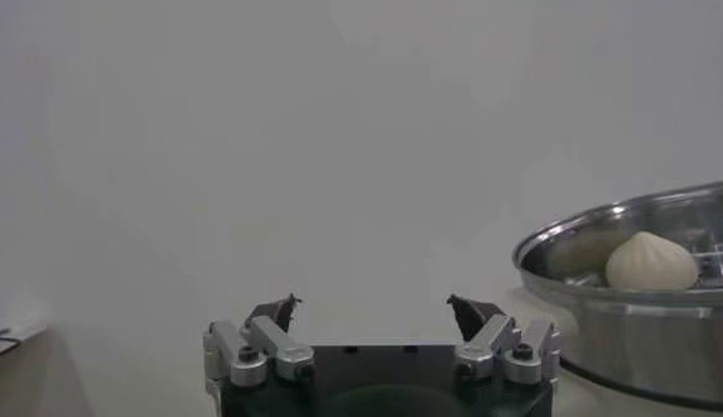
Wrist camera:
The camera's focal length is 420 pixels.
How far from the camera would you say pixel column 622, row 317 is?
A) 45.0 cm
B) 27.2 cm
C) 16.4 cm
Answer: B)
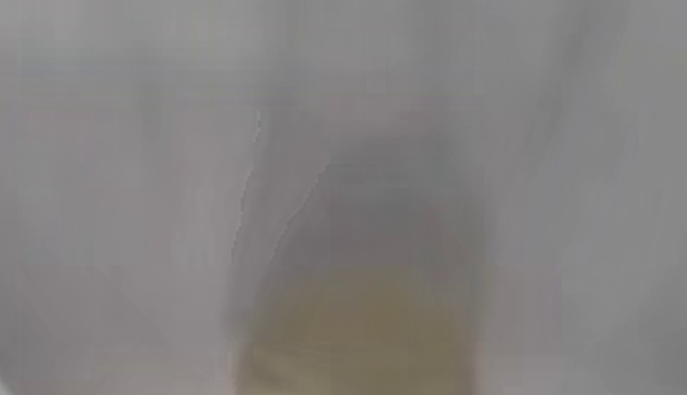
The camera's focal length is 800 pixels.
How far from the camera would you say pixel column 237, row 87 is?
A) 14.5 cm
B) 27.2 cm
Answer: B)
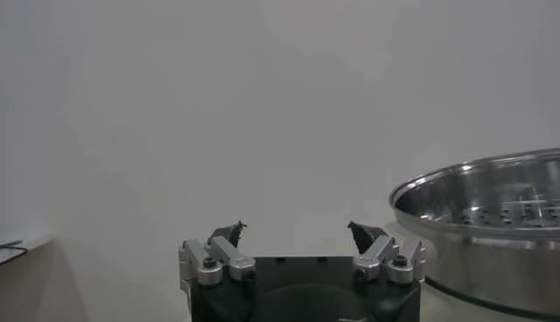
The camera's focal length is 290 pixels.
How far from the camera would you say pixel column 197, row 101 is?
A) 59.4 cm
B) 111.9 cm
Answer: A)
